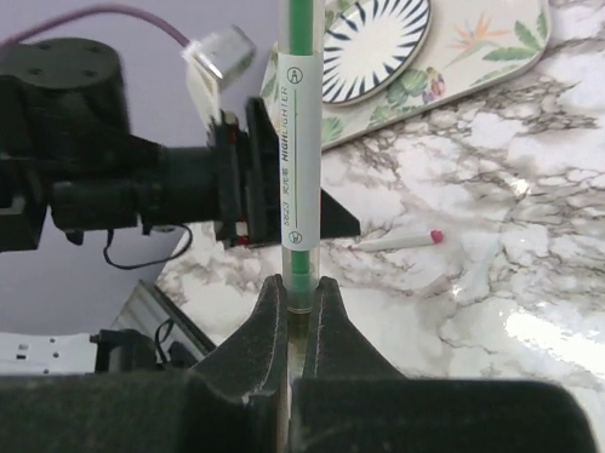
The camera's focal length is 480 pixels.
[request] Is the spot at (506, 320) further back in the scene than the spot at (120, 12)?
[reply] No.
[request] Is the spot at (158, 159) further back in the scene than the spot at (307, 158)?
[reply] Yes.
[request] Is the spot at (603, 242) further back in the scene than the spot at (303, 307)?
[reply] Yes.
[request] If I drew a straight line from the spot at (308, 319) to the spot at (303, 307), how long would it be, in metres? Just the number.
[reply] 0.010
[request] Find out if the spot at (308, 319) is farther than 0.26 m from the camera
[reply] No.
[request] How far is the spot at (506, 320) away from the spot at (158, 159), in metres? Just the number.
[reply] 0.299
[request] How much is the distance from the spot at (307, 158) to the spot at (603, 242), in metres? Just the number.
[reply] 0.343
